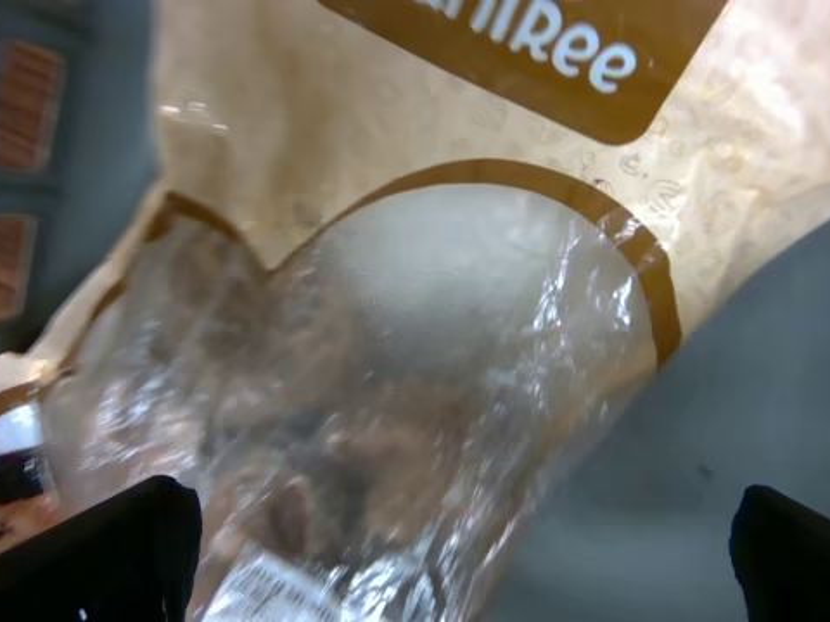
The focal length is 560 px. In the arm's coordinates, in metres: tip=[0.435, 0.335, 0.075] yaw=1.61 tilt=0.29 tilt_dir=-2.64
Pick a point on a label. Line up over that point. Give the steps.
Label: at (268, 593)
Where the gripper would land: (471, 446)
Error right in the image ≈ -0.041 m
Error up in the image ≈ -0.029 m
Image right, in the arm's axes = (cos(yaw), sin(yaw)) = (cos(1.61), sin(1.61)) = (-0.039, 0.999)
Image up, in the arm's axes = (-sin(yaw), cos(yaw)) = (-0.999, -0.039)
Move = error right × image right + error up × image up = -0.041 × (-0.039, 0.999) + (-0.029) × (-0.999, -0.039) = (0.031, -0.040) m
New position = tip + move = (0.435, 0.335) + (0.031, -0.040) = (0.466, 0.295) m
Distance to move = √(0.031² + (-0.040)²) = 0.051 m
Lined up already (within 0.02 m)? 0.051 ≥ 0.02, so no
